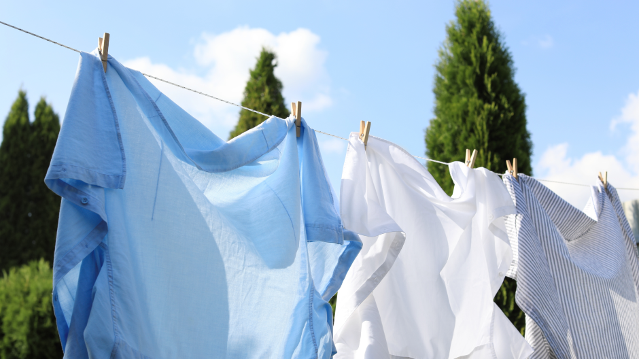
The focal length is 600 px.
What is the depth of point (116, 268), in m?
0.953
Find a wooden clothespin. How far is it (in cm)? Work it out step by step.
Location: (104, 49)
Endpoints: (104, 32), (104, 71)
Apparent size = 71 − 32 = 39 px
Actual size ≈ 7.0 cm
Distance from the camera = focal length × actual size ÷ apparent size = 600 × 7.0 ÷ 39 = 107.7 cm
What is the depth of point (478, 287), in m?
1.479
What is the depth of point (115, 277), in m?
0.949
